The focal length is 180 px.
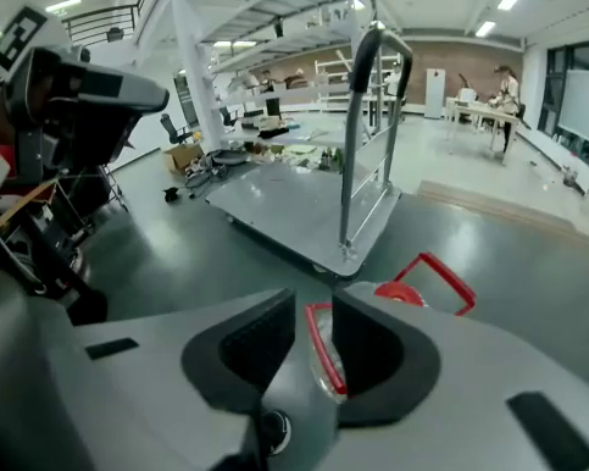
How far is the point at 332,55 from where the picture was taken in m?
4.307

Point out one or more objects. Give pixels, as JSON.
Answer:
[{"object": "handle", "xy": [322, 350]}]

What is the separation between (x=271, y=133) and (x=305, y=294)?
1573 mm

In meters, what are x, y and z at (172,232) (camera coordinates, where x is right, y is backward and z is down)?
(-0.949, -1.320, 0.003)

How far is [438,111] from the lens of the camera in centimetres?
353.5

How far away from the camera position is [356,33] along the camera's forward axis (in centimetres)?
65.6

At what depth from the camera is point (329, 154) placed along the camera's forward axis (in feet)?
5.839

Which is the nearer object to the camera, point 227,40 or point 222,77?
point 227,40

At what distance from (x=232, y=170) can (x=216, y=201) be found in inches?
40.21

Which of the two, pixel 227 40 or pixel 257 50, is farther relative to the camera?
pixel 227 40

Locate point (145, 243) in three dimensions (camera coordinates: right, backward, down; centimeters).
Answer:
(-117.9, -128.0, 10.2)

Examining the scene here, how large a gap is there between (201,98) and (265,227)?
216.4 centimetres

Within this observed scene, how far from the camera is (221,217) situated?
4.408ft

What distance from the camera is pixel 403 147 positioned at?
2.559 metres

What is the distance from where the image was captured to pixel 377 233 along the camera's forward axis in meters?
0.725

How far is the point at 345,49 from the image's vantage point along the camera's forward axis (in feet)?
13.528

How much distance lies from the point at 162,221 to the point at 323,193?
4.651 ft

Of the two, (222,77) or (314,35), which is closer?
(314,35)
